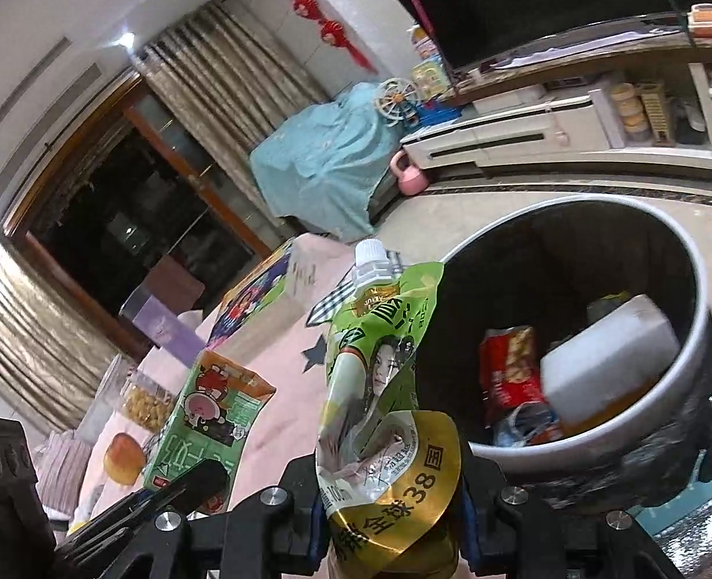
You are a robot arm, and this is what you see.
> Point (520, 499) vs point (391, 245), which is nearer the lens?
point (520, 499)
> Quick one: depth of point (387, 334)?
4.3 inches
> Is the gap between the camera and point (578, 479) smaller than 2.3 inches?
no
